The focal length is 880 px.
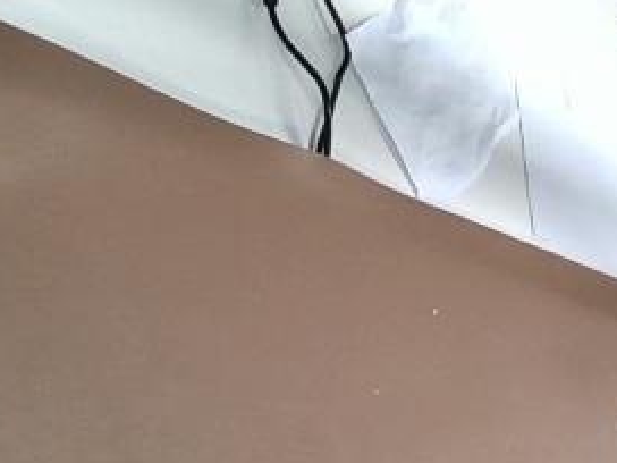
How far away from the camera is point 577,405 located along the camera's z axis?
991 mm

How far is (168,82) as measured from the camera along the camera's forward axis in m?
0.700

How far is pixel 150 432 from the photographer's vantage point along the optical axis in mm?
584

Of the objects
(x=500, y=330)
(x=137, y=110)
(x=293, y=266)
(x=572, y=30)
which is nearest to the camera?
(x=137, y=110)

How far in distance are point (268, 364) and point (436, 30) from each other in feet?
1.603

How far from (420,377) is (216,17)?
1.172 ft

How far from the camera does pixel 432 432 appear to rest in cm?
78.8

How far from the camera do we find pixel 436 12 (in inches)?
39.68

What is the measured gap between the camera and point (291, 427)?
67.1 centimetres

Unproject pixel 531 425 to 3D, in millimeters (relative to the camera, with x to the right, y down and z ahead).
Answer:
(240, 208, 910)

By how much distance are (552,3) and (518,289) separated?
49.6 cm

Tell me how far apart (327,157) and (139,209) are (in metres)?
0.214

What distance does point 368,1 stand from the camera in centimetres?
92.4

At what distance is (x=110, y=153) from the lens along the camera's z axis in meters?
0.627

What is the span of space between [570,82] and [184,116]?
2.365 feet

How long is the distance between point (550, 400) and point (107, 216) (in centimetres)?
56.1

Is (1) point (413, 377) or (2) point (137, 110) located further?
(1) point (413, 377)

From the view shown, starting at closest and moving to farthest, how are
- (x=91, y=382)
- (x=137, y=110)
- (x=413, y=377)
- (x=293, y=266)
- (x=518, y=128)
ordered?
1. (x=91, y=382)
2. (x=137, y=110)
3. (x=293, y=266)
4. (x=413, y=377)
5. (x=518, y=128)

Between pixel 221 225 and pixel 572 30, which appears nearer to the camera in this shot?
pixel 221 225

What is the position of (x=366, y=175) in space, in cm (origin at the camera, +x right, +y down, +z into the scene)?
(5.5, -5.0, 82.1)

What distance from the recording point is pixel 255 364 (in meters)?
0.664

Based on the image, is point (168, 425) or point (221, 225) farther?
point (221, 225)

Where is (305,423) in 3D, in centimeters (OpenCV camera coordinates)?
(-0.2, 15.0, 68.2)
